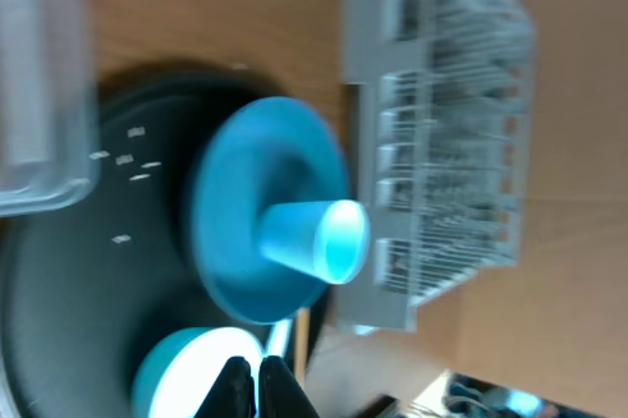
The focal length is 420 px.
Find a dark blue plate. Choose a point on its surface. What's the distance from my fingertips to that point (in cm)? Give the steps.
Where the fingertips would meet: at (252, 377), depth ≈ 9.5 cm
Dark blue plate: at (274, 159), depth ≈ 41.9 cm
Ahead = object depth - fingertip depth = 41.9 - 9.5 = 32.4 cm
Right of the fingertips ≈ 1.9 cm
Down from the fingertips ≈ -10.6 cm
Total distance = √(ahead² + right² + down²) = √(32.4² + 1.9² + (-10.6)²) = 34.1 cm
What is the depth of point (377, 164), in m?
0.486
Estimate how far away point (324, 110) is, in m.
0.490
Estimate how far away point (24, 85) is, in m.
0.218
